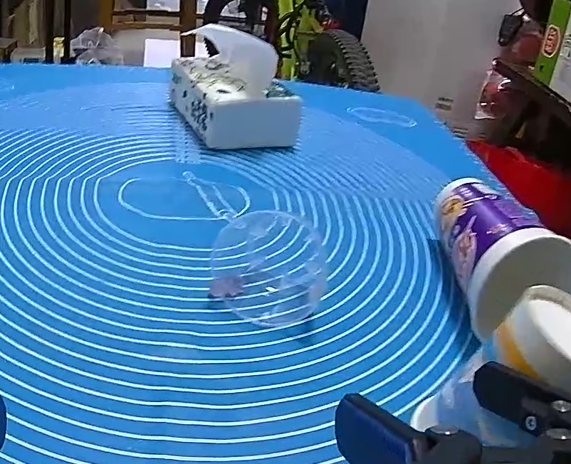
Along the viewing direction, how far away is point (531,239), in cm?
28.7 centimetres

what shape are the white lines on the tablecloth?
they form rounded, concentric rings.

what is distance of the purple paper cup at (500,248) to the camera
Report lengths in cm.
29.7 centimetres

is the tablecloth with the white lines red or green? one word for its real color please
blue

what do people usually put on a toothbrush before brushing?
a bit of toothpaste

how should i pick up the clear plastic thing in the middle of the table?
grip it gently by its sides so the thin plastic doesn't get crushed.

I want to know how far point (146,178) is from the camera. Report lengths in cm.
41.5 centimetres

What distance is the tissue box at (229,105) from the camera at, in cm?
46.3 centimetres

